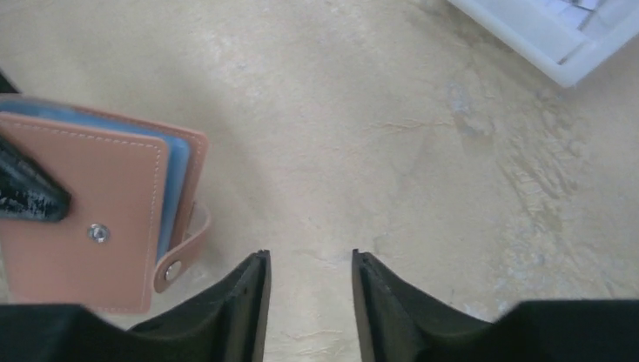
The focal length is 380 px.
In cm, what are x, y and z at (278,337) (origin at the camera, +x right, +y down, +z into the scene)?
(-2.8, 10.6, 25.8)

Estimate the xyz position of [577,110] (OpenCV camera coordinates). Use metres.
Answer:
(0.181, -0.049, 0.263)

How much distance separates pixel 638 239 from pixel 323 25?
263 mm

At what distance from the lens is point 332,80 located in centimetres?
26.7

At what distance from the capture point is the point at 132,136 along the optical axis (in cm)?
14.6

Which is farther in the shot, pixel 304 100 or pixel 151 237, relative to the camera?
pixel 304 100

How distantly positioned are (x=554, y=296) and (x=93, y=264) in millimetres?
280

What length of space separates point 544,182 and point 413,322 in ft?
0.771

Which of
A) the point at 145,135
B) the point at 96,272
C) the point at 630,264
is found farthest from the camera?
the point at 630,264

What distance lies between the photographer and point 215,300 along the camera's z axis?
3.56 inches

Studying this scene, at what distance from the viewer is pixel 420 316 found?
78 mm

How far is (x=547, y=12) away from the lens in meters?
0.221

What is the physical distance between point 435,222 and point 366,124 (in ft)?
0.270

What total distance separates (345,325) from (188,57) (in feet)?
0.716

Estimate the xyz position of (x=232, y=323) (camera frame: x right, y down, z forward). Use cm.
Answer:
(-1.9, 3.0, 8.1)

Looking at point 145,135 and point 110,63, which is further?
point 110,63

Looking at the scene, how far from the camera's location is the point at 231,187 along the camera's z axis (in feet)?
0.865

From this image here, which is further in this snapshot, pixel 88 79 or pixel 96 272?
pixel 88 79

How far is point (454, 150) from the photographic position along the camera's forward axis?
0.861 ft

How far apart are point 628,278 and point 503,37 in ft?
0.603

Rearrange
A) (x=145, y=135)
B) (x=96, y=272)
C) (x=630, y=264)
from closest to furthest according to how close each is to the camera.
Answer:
(x=145, y=135) → (x=96, y=272) → (x=630, y=264)

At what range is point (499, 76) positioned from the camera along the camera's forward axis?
26.5 cm

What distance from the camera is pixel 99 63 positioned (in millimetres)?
270
